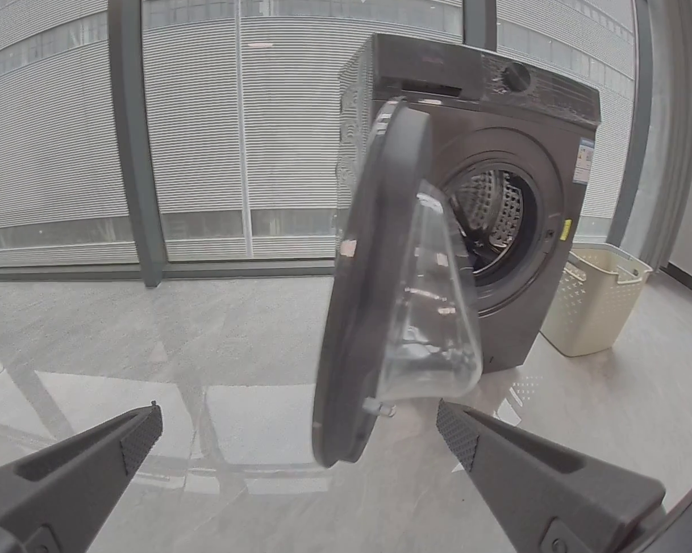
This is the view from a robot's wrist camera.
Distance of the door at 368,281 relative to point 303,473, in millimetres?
Around 576 millimetres.
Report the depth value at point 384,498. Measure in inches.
Around 21.4 inches.
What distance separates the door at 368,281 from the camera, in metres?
Around 0.202 metres.
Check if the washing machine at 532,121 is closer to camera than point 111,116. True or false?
True.
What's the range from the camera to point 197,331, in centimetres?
Around 94.3 centimetres.
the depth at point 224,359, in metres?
Around 0.852 metres.
